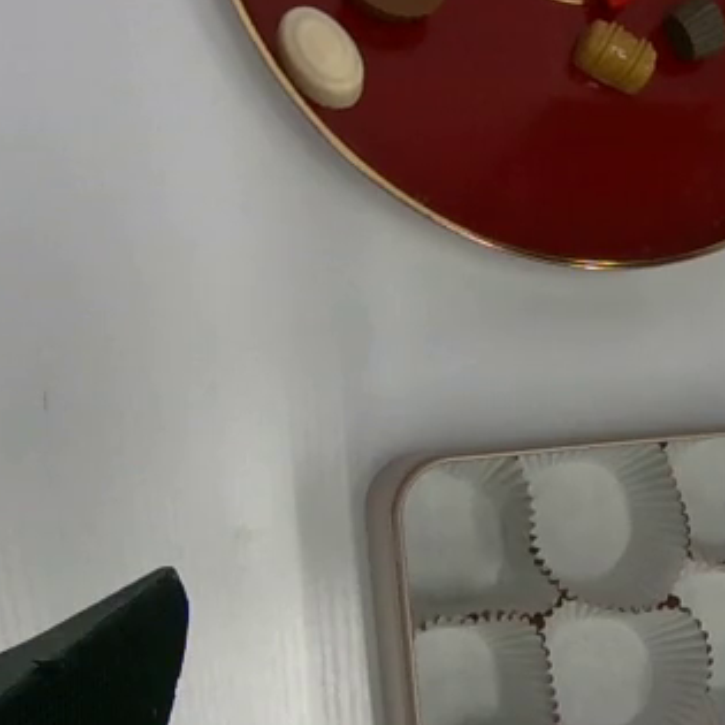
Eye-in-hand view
* **sensor-to-red plate seen at (475, 125) distance (centimeters):** 35.9
* **the cream round candy seen at (318, 51)_width (centimeters):** 2.7
